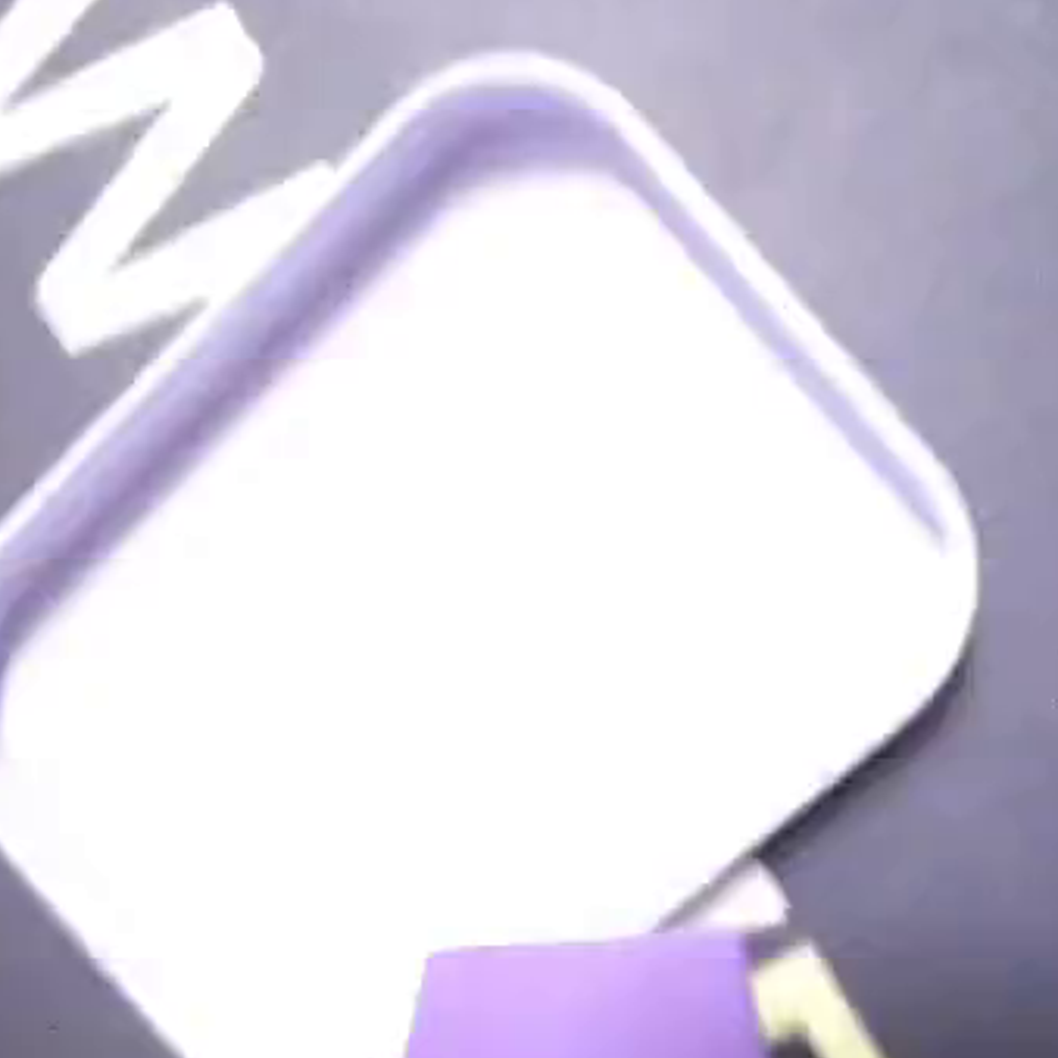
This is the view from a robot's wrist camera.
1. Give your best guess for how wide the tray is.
11.4cm
